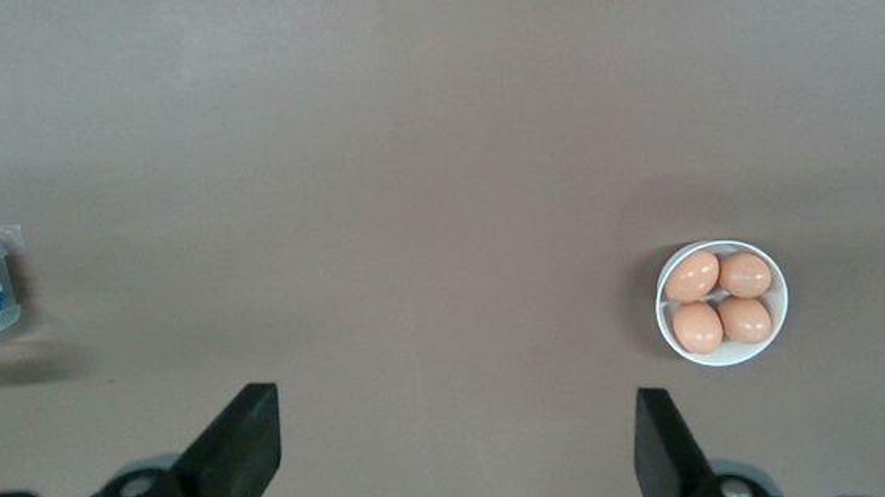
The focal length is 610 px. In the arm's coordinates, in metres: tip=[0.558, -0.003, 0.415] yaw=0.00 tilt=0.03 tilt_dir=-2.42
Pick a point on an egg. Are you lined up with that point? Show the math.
Egg: pixel (692, 279)
Going straight down, the gripper lands at: (496, 181)
Offset right in the picture ≈ 0.174 m
Offset up in the picture ≈ -0.084 m
Picture right, in the arm's axes = (cos(yaw), sin(yaw)) = (cos(0.00), sin(0.00)) = (1.000, 0.000)
Picture up, in the arm's axes = (-sin(yaw), cos(yaw)) = (0.000, 1.000)
Move = offset right · picture right + offset up · picture up = 0.174 · (1.000, 0.000) + (-0.084) · (0.000, 1.000) = (0.174, -0.084) m
Target = tip + move = (0.558, -0.003) + (0.174, -0.084) = (0.732, -0.087) m
Distance to move = √(0.174² + (-0.084)²) = 0.193 m
Lined up (within 0.02 m)? 0.193 ≥ 0.02, so no
